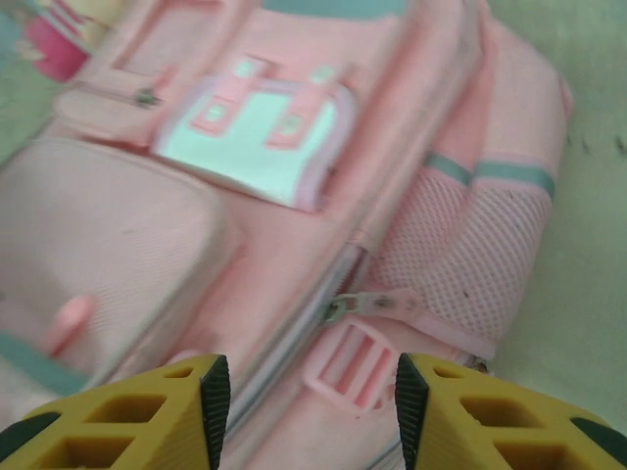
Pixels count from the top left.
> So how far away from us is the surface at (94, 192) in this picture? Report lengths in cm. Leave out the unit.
21.5
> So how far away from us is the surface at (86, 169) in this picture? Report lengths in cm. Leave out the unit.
22.8
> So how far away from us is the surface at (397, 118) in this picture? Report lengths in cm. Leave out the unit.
17.7
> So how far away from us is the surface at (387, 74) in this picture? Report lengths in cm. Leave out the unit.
19.0
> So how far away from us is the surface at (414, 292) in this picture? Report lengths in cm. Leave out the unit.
16.3
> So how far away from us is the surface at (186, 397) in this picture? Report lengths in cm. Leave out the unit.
7.0
